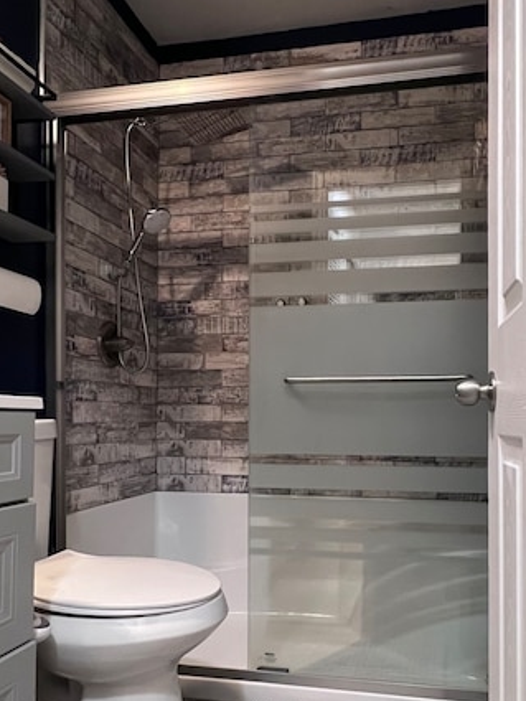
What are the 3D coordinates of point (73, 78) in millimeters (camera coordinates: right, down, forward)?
(-603, -871, 2219)

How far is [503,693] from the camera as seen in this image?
86 centimetres

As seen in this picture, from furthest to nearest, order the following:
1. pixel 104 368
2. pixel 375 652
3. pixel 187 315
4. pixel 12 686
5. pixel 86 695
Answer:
pixel 187 315 → pixel 104 368 → pixel 375 652 → pixel 86 695 → pixel 12 686

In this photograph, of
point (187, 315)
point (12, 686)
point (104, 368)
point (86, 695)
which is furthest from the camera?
point (187, 315)

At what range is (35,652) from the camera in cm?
121

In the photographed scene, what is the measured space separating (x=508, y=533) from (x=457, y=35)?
2.25 m

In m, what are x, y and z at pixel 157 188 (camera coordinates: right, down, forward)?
(-0.44, -0.68, 2.86)

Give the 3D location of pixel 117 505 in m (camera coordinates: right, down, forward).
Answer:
(-0.53, 0.59, 2.36)

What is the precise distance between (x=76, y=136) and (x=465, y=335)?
1.46 m

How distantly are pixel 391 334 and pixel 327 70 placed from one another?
2.49 ft

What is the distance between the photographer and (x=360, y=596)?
1903mm

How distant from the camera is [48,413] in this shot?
6.45 ft

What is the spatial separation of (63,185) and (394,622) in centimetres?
173

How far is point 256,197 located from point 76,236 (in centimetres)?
62

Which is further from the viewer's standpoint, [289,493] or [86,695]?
[289,493]

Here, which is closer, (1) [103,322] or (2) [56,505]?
(2) [56,505]

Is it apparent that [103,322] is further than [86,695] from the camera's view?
Yes

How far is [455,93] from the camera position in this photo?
6.40 ft

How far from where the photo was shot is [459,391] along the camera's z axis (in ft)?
3.47

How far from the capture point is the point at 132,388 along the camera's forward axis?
102 inches

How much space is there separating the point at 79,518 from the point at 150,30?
194 centimetres

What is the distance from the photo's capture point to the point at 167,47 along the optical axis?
2817 mm

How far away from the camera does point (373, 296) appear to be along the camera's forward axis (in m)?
1.97
